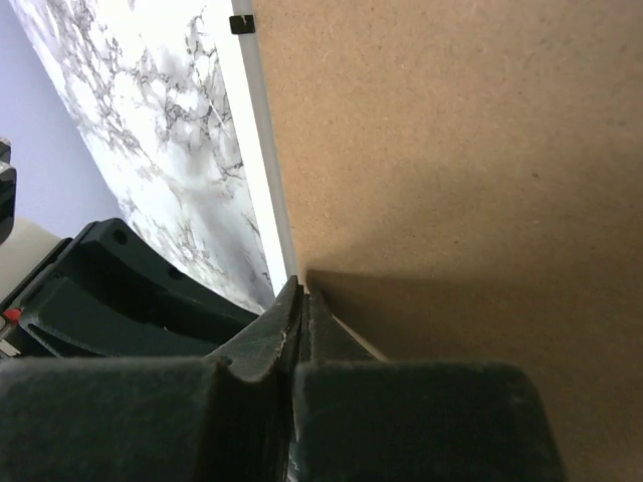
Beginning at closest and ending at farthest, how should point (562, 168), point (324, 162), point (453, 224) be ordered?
point (562, 168)
point (453, 224)
point (324, 162)

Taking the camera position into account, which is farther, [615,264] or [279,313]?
[279,313]

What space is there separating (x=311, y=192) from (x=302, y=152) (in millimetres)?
13

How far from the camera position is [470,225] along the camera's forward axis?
78 millimetres

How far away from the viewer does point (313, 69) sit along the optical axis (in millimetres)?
92

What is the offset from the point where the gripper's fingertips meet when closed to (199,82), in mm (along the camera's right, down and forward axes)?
(-49, -90, 21)

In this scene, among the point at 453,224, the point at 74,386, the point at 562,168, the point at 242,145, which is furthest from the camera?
the point at 242,145

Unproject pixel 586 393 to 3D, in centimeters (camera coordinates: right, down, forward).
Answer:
(5.1, 2.9, 7.6)

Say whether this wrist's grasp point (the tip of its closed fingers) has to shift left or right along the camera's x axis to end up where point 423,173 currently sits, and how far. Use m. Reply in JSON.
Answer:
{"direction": "right", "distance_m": 0.026}

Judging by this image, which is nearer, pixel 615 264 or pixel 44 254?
pixel 615 264

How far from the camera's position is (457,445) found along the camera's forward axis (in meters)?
0.031

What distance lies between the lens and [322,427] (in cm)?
3.2

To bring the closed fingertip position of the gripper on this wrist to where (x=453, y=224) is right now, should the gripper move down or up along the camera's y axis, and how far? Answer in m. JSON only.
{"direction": "up", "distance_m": 0.023}

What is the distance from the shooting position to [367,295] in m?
0.121

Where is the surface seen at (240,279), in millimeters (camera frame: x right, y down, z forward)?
(-57, 24, 266)

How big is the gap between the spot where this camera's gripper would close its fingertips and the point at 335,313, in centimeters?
1.2

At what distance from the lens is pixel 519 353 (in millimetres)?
84

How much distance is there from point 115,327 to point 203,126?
0.101 m

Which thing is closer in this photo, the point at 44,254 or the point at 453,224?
the point at 453,224

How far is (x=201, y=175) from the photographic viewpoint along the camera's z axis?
0.228 m

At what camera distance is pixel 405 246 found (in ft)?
0.317

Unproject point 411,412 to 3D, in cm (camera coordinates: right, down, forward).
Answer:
(0.7, 1.4, 3.2)

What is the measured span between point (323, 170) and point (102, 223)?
0.137 metres

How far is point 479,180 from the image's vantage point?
0.071 m

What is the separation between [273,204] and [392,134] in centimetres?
6.1

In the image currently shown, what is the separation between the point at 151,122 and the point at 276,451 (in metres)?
0.248

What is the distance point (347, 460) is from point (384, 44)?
70mm
